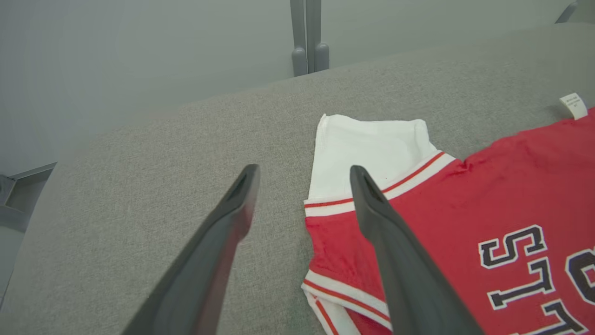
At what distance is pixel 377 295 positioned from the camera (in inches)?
6.96

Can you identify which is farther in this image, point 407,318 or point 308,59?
point 308,59

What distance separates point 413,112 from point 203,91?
0.565 meters

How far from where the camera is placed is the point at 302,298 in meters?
0.188

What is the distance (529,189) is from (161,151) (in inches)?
16.36

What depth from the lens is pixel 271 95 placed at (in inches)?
13.30

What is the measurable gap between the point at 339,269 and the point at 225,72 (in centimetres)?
59.1

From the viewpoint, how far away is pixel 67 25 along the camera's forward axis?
43.3 centimetres

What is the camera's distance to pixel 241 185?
90 mm

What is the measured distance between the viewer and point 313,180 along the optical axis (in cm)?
23.7

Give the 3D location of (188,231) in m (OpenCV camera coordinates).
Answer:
(-0.108, 0.072, 0.225)

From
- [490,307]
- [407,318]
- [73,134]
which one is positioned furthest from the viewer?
[73,134]

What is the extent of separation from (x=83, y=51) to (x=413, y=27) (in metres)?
0.846

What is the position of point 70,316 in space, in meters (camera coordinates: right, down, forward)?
(-0.211, 0.146, 0.195)

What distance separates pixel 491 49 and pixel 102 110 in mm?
890

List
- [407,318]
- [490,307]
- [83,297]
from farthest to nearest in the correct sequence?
1. [83,297]
2. [490,307]
3. [407,318]

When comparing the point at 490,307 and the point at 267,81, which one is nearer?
the point at 490,307

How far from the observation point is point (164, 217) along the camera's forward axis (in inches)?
9.32

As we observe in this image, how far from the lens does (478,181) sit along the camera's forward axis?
0.723 ft

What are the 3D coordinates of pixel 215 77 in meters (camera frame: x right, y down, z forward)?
(-0.224, -0.230, 0.622)

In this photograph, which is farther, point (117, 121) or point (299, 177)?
point (117, 121)

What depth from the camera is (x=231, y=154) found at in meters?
0.273
